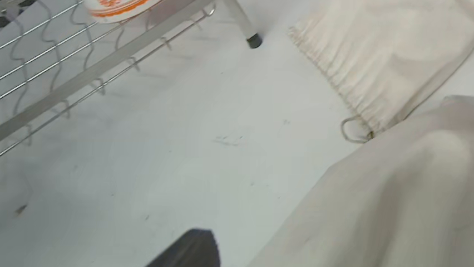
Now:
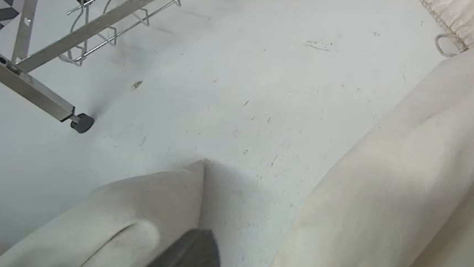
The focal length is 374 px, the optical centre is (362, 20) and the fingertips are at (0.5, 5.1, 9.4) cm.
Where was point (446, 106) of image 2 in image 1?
[322, 226]
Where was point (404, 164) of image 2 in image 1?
out of view
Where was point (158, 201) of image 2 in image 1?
out of view
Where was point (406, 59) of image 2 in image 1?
[315, 148]
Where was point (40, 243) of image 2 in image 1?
out of view
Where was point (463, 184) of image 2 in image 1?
out of view
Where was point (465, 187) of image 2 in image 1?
out of view
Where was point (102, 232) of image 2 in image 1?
out of view
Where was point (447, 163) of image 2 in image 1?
out of view
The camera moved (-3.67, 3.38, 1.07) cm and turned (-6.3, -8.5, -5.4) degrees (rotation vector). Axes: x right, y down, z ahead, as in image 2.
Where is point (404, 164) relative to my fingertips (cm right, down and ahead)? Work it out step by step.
Same point in image 1: out of view, so can't triangulate
Depth by eye ≈ 16.3 cm
Right of the camera ≈ 1.8 cm
Down from the camera ≈ 5.8 cm
From the fingertips = (right, down, depth) − fingertips = (1.8, 5.8, 16.3) − (0.5, 5.1, 9.4) = (1.3, 0.7, 6.9) cm
Would the fingertips close on that exact spot? no
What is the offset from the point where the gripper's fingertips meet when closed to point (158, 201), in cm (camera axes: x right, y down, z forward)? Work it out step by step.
Same point in image 1: out of view, so can't triangulate
Depth by eye ≈ 24.2 cm
Right of the camera ≈ -13.3 cm
Down from the camera ≈ 10.9 cm
From the fingertips = (right, down, depth) − fingertips = (-13.3, 10.9, 24.2) − (0.5, 5.1, 9.4) = (-13.8, 5.8, 14.8) cm
Would the fingertips close on that exact spot? no
